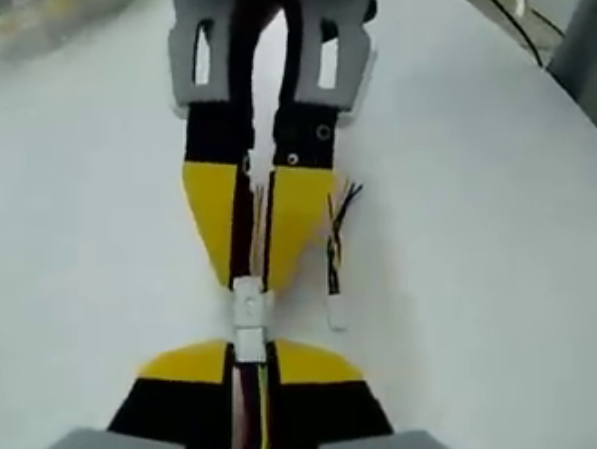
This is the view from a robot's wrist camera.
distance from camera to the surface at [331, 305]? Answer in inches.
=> 7.1 in
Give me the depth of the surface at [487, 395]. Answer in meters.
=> 0.143 m
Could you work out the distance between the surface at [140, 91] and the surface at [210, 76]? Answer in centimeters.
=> 24.1 cm
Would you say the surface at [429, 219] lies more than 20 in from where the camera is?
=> no
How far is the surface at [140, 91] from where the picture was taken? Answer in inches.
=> 12.9 in
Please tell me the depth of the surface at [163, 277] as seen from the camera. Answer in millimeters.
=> 197 mm
